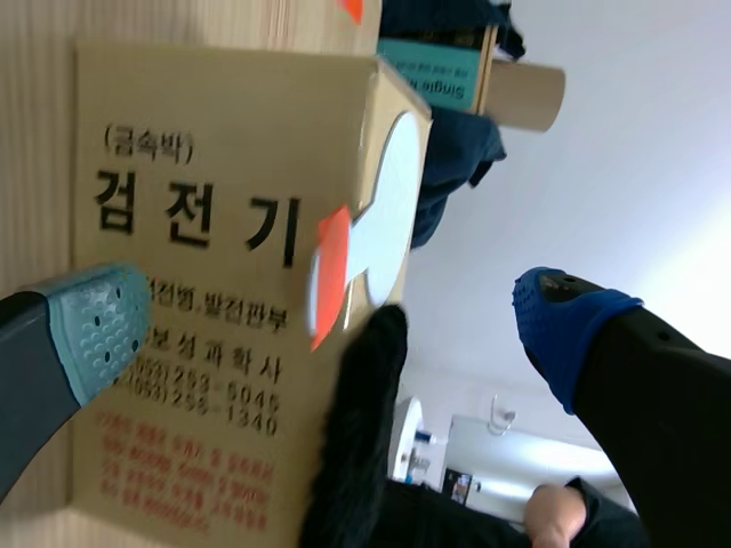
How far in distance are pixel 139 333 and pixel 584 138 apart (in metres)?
1.164

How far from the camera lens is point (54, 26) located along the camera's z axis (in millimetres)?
141

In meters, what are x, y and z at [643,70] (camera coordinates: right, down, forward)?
(0.561, -0.417, 0.913)

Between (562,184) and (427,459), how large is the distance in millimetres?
1737

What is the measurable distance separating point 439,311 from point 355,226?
1.895 metres

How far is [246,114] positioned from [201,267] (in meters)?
0.048

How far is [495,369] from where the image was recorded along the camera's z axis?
2.320 meters

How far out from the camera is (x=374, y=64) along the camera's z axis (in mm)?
117

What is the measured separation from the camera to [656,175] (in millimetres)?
1088

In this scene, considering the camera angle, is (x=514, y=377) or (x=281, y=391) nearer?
(x=281, y=391)

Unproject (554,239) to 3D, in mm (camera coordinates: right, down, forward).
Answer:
(566, -100, 1389)

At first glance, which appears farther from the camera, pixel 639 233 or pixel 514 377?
pixel 514 377

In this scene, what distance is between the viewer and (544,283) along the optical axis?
0.330ft

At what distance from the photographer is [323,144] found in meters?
0.122

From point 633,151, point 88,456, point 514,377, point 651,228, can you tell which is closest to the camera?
point 88,456

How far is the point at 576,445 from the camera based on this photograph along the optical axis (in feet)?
7.598

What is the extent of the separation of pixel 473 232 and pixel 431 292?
0.460 metres

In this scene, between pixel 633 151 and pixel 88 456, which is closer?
pixel 88 456

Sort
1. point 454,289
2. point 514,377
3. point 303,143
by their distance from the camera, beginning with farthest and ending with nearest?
point 514,377 > point 454,289 > point 303,143

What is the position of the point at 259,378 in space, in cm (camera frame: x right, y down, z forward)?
(-3.5, 3.3, 13.8)

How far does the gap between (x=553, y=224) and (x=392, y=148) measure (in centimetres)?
130.7

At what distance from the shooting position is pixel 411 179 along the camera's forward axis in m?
0.175

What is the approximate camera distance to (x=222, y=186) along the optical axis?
13.2 centimetres
